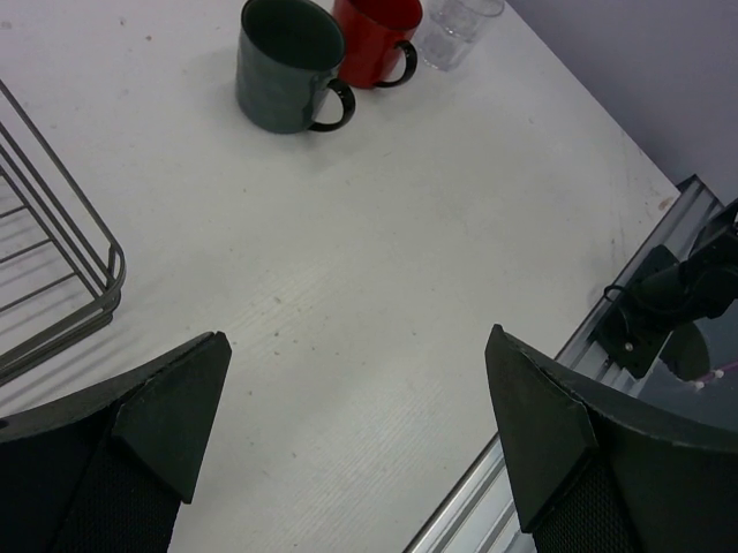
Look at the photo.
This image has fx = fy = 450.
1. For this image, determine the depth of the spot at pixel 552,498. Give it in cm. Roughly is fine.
The camera is 9 cm from the spot at pixel 552,498.
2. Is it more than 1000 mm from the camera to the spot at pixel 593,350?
No.
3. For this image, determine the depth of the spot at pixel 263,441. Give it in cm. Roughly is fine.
It's about 33 cm away.
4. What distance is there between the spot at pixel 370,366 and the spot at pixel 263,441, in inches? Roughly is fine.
I get 4 in.
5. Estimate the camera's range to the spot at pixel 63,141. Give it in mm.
About 355 mm.
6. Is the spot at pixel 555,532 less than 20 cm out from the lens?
Yes.
